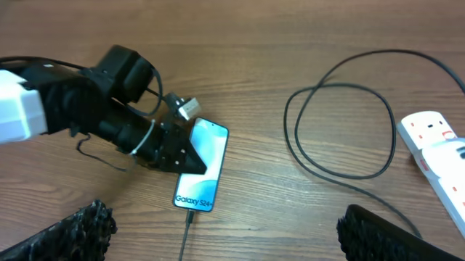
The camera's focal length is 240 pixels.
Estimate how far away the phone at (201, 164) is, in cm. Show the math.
Actual size ≈ 16.2 cm
Edge pixels: (191, 210), (212, 122)
Size in the image = √((212 − 191)² + (210 − 122)²) = 90 px
Distance = focal length × actual size ÷ size in the image = 240 × 16.2 ÷ 90 = 43.2 cm
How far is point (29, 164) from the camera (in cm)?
53.0
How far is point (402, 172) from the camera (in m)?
0.384
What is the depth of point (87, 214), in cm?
7.9
